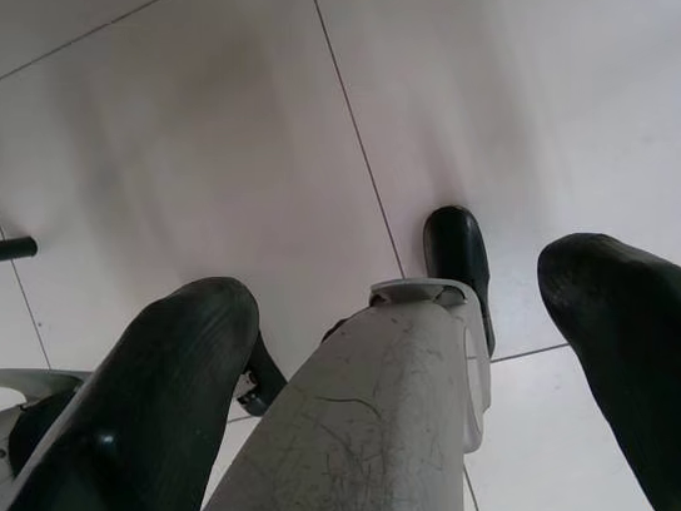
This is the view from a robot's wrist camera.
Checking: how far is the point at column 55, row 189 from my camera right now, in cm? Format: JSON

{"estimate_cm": 78}

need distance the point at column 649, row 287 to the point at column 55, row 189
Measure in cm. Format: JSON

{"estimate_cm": 86}

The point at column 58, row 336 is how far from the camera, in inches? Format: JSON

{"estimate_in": 31}

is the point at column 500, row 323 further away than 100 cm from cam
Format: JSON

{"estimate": false}

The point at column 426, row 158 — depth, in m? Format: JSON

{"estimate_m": 0.61}

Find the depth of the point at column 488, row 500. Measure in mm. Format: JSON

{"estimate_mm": 665}

